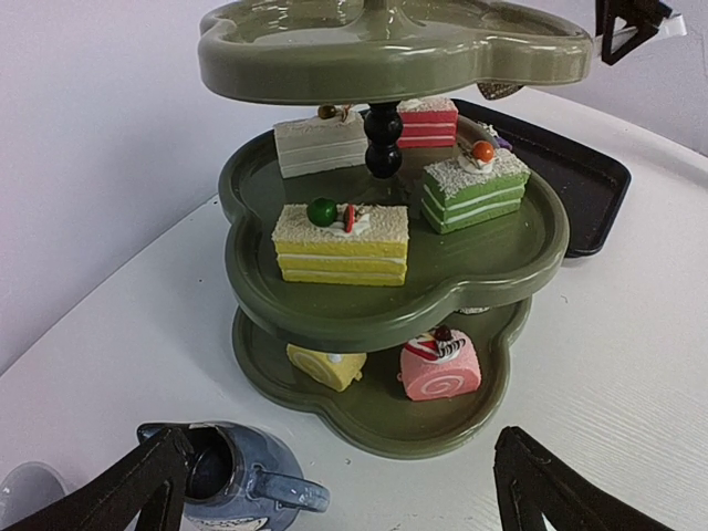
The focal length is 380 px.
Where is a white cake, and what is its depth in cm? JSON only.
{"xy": [315, 144], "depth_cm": 26.7}
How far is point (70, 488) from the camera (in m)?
0.163
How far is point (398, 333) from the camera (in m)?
0.170
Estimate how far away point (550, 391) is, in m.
0.268
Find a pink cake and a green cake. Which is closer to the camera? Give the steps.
Pink cake: at (438, 370), depth ≈ 25.0 cm
Green cake: at (468, 190), depth ≈ 20.1 cm
Depths: 20.1 < 25.0
Closer: green cake
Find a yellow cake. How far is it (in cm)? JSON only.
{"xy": [335, 371], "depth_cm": 26.6}
